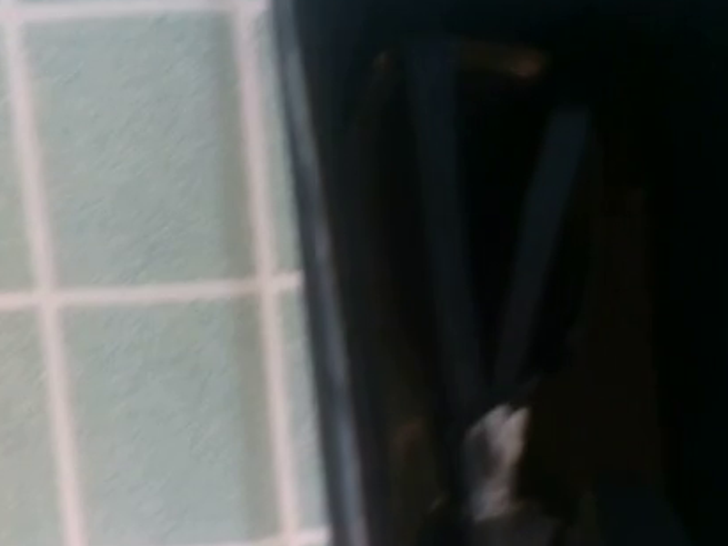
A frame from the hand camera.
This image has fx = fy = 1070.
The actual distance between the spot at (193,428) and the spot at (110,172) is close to 51 mm.
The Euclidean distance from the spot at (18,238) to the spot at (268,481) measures 65 mm.
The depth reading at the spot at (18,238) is 201 mm.
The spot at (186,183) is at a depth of 204 mm.
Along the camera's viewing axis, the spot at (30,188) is 201 mm out.
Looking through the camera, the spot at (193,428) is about 207 mm away.
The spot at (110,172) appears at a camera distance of 203 mm.
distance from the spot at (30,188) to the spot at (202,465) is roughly 61 mm
